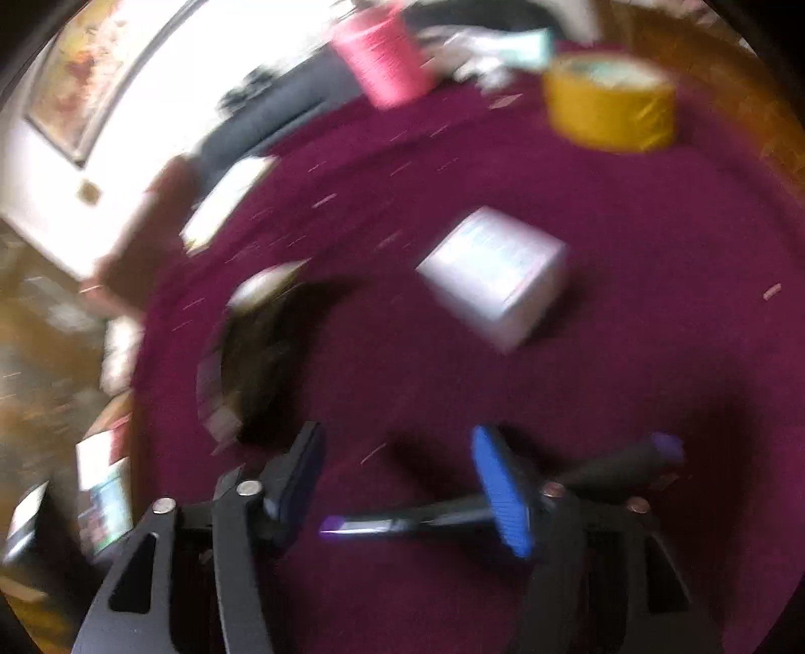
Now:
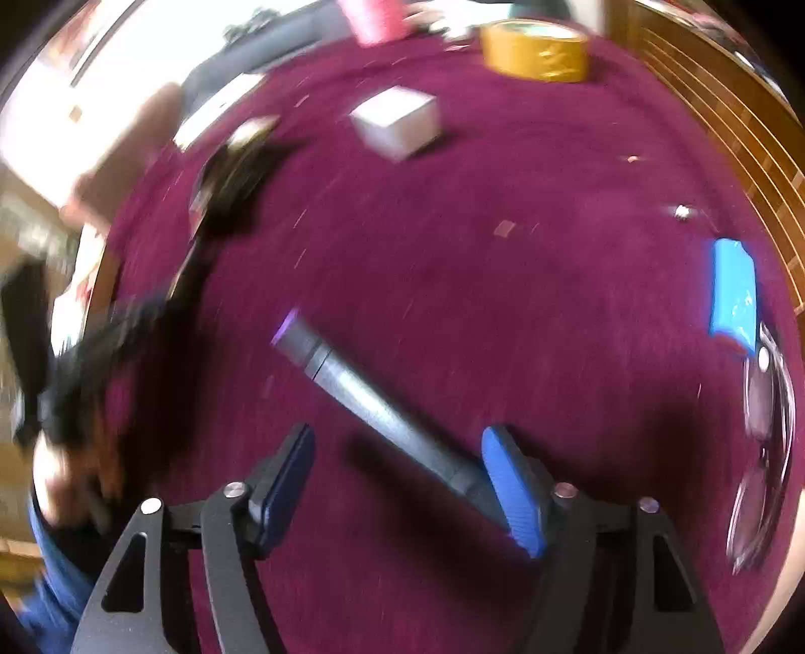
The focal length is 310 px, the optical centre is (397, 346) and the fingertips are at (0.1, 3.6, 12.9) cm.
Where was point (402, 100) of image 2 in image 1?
[506, 250]
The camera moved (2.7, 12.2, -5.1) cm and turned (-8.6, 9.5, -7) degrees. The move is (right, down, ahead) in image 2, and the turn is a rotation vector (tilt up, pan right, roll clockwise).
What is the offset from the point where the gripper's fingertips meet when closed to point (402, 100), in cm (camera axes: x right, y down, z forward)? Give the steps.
Match in image 1: (506, 250)
Lens distortion: too large to triangulate
Estimated depth ~ 16.8 cm
Right of the camera ~ 0.3 cm
Down from the camera ~ -17.5 cm
Offset = (right, down, depth) - fingertips = (0.3, -17.5, 16.8) - (0.1, 3.6, 12.9) = (0.2, -21.1, 3.9) cm
Between the fingers? no
